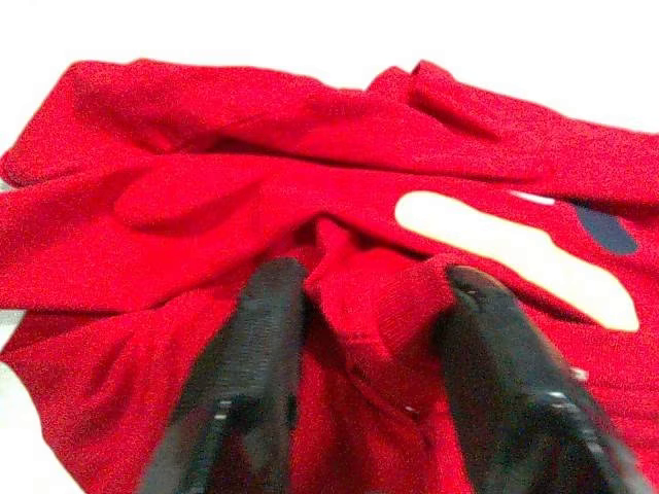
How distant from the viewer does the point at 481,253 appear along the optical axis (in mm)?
116

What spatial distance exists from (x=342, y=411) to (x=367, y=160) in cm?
7.8

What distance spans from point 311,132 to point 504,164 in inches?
2.83

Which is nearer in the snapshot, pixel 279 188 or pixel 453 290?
pixel 453 290

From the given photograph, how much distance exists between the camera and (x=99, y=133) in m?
0.13

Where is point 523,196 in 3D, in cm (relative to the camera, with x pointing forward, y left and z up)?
(14.4, -6.6, 1.7)

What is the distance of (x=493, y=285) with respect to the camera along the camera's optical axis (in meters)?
0.08

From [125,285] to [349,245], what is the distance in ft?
0.20

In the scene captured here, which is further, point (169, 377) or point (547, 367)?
point (169, 377)

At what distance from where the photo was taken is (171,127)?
0.13m

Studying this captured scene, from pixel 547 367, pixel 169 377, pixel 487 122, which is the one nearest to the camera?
pixel 547 367

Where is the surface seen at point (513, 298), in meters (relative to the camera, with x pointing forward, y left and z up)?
(0.074, -0.032, -0.009)

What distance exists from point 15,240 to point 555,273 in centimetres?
14.7

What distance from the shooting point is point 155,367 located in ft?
0.32

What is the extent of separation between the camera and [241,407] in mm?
58

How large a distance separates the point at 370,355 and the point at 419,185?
0.07 metres

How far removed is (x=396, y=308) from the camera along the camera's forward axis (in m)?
0.08

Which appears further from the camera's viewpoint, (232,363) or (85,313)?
(85,313)

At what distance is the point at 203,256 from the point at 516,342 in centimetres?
8.5

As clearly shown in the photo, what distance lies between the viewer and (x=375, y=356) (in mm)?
82

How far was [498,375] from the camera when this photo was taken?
63 mm

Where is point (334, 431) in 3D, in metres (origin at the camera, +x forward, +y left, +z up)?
(0.093, 0.000, -0.041)

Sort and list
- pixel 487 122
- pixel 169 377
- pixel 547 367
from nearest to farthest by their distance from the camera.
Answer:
pixel 547 367 < pixel 169 377 < pixel 487 122
